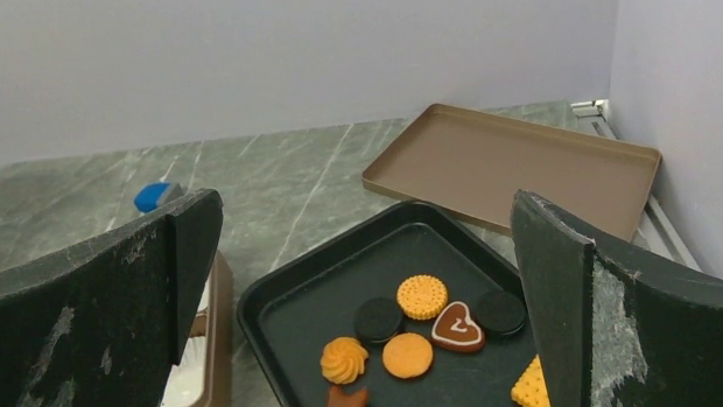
Along the image's vertical axis, the brown star is displaced from the orange round cookie seen at (421, 293) in this direction: down.
The brown star is the target; the vertical direction the black round cookie seen at (377, 315) needs to travel in the image is down.
